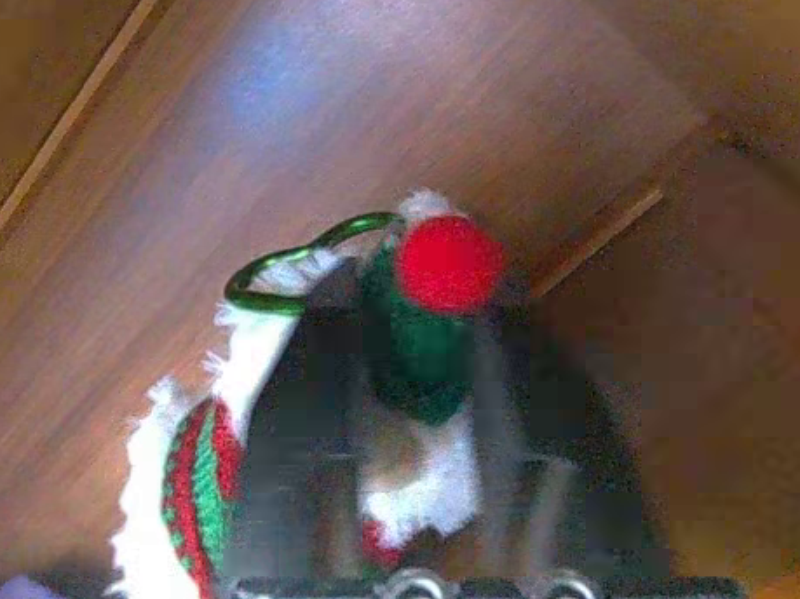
Side to side, the width of the red pompom at 450,263 is about 1.5 cm.
The red pompom at 450,263 has a depth from the camera of 9.9 cm.
